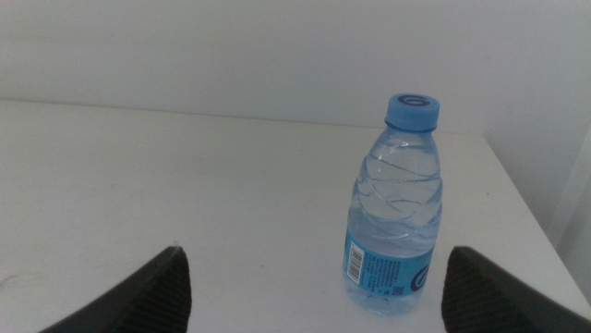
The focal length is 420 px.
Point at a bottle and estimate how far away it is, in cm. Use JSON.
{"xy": [394, 209], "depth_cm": 26.6}
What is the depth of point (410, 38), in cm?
55.7
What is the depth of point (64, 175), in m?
0.461
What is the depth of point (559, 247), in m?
0.633
